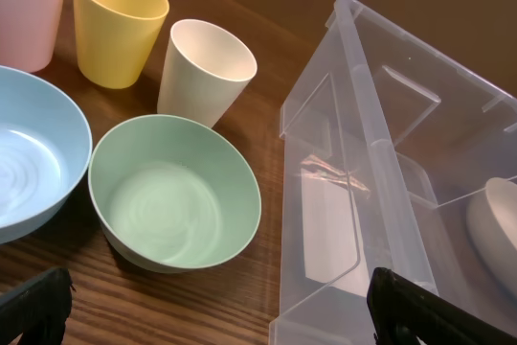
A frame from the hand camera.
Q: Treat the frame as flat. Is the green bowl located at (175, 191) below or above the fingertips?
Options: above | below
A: above
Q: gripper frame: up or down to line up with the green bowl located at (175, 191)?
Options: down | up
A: down
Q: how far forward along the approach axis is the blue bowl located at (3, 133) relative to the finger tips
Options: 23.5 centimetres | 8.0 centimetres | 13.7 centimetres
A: 13.7 centimetres
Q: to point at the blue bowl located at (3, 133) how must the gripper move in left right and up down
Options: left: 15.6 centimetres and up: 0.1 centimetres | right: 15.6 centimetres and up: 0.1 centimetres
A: left: 15.6 centimetres and up: 0.1 centimetres
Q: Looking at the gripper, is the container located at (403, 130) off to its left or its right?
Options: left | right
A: right
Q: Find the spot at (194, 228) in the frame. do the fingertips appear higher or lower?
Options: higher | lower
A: lower
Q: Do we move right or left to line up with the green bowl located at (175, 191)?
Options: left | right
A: left
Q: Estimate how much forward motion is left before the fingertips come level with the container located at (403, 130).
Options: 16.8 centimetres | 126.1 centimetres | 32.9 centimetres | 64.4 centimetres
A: 32.9 centimetres
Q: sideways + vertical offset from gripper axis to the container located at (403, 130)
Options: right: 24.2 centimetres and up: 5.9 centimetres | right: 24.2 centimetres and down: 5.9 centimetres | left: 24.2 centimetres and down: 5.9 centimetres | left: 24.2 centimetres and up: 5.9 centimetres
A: right: 24.2 centimetres and down: 5.9 centimetres
